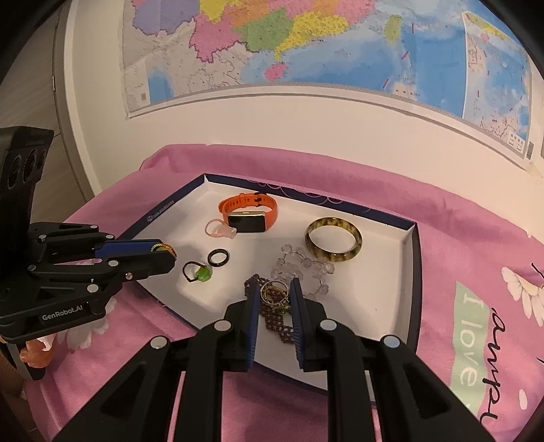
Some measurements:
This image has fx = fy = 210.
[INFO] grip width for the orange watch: 6.2 cm
